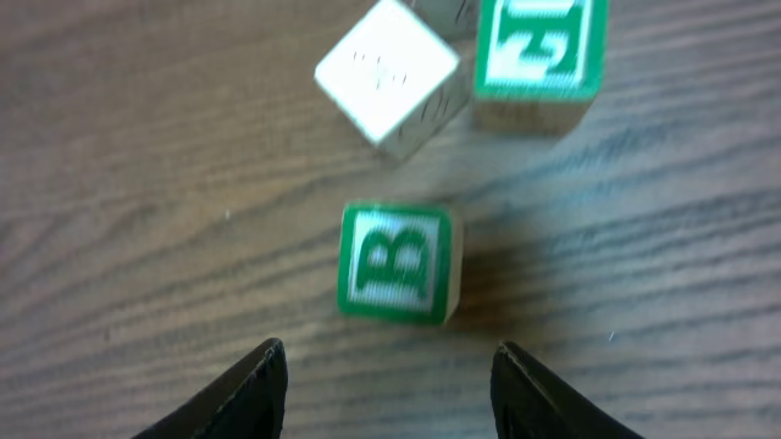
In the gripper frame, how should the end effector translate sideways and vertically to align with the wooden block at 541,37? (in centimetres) It's 3.8 centimetres right and 7.1 centimetres up.
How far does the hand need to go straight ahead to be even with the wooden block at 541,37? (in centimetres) Roughly 3.5 centimetres ahead of the tips.
